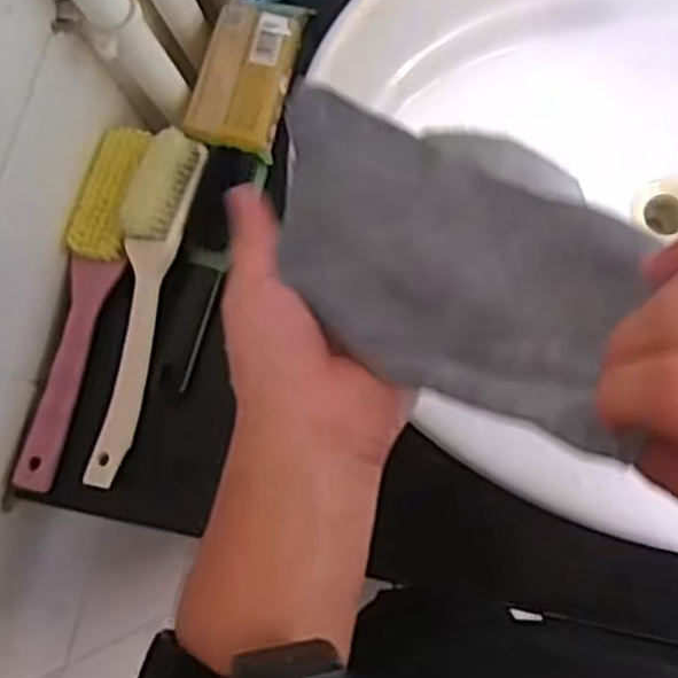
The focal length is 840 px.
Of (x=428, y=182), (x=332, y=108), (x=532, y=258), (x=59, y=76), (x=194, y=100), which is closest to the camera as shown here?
(x=532, y=258)

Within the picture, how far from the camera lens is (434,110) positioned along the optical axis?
0.571m

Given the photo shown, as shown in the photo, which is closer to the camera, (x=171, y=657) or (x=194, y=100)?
(x=171, y=657)

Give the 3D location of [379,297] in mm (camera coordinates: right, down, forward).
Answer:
(17, -18, 353)

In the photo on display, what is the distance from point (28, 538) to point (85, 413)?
100 mm

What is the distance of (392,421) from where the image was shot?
34.2 cm

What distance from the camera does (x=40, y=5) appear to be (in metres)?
0.437

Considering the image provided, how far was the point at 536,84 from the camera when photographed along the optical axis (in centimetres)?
59.7

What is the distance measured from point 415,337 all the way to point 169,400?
9.37 inches

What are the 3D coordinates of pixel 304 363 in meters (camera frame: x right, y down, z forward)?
(-0.014, 0.009, 0.340)

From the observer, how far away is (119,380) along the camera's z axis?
1.698 feet

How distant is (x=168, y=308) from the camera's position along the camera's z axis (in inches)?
20.66

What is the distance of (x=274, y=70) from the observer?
0.537 meters

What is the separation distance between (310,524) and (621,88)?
44.3 centimetres

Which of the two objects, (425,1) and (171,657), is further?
(425,1)

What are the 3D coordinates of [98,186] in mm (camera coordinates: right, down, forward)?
(-149, -95, 522)

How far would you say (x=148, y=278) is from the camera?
518 millimetres

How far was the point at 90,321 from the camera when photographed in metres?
0.526

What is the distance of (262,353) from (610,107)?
16.00 inches

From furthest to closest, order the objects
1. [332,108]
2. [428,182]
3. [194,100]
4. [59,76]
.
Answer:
[194,100], [59,76], [332,108], [428,182]

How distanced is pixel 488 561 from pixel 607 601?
7.1 cm

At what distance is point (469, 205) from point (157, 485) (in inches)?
11.34

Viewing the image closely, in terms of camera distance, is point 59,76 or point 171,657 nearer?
point 171,657
